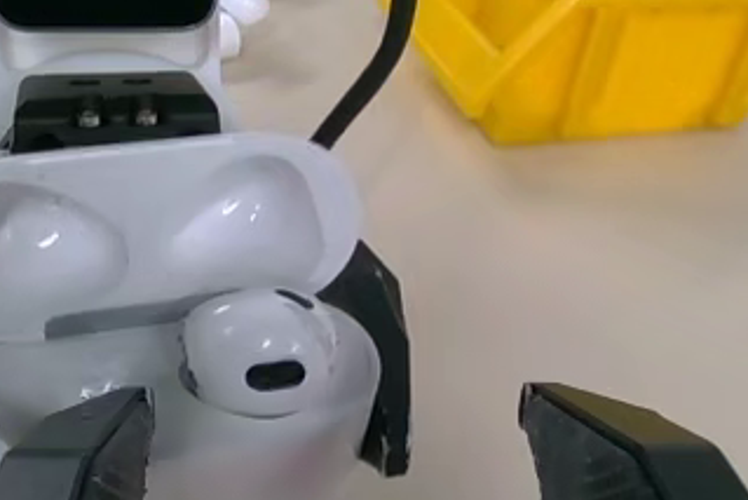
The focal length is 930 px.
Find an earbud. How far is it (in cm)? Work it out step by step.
Pixel: (256, 346)
Opposite edges: (184, 353), (334, 353)
Size in the image = 334 − 184 = 150 px
Real size ≈ 1.8 cm
Depth = focal length × real size / size in the image = 930 × 1.8 / 150 = 11.2 cm
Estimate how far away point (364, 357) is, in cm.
12.7
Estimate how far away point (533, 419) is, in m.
0.117
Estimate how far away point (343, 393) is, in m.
0.119
